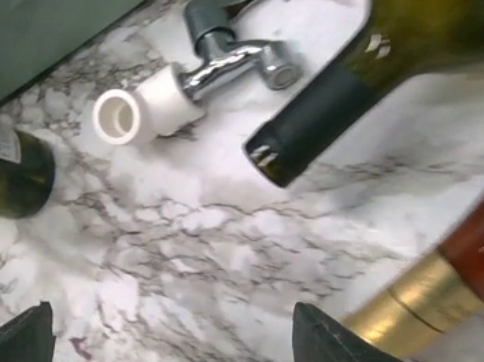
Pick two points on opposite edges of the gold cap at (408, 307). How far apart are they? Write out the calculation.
Actual size ≈ 2.6 cm
Edge pixels: (390, 284), (433, 339)
Size in the image = √((433 − 390)² + (339 − 284)²) = 70 px
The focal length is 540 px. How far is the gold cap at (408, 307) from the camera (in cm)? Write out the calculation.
Depth = focal length × actual size ÷ size in the image = 540 × 2.6 ÷ 70 = 20.1 cm
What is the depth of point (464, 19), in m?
0.194
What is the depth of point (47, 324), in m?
0.144
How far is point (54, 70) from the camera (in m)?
0.466
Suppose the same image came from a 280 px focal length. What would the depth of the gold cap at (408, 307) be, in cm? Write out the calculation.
Depth = focal length × actual size ÷ size in the image = 280 × 2.6 ÷ 70 = 10.4 cm
